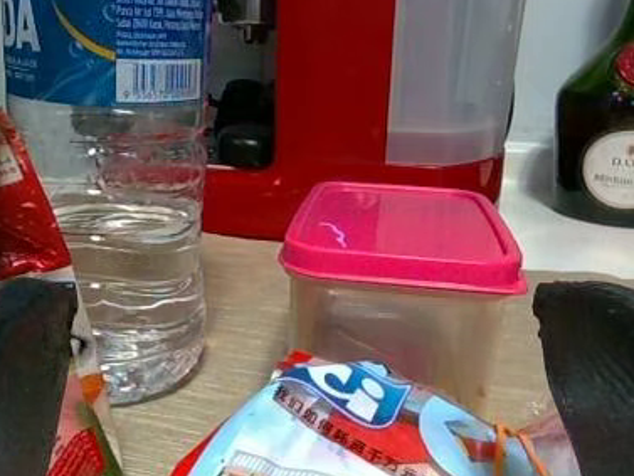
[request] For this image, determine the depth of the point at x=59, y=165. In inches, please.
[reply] 7.4 in
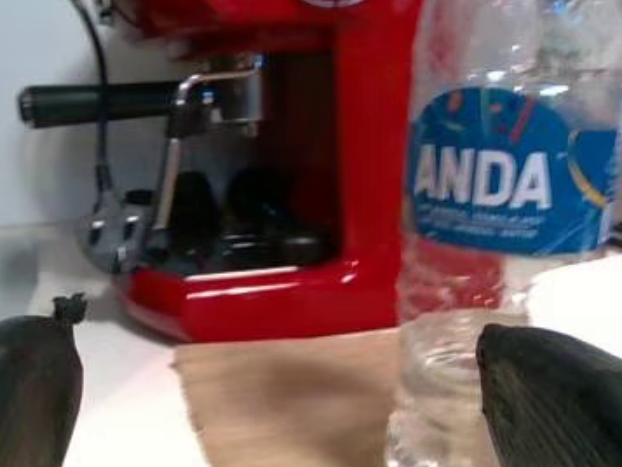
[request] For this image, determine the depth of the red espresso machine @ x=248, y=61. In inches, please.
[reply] 17.5 in
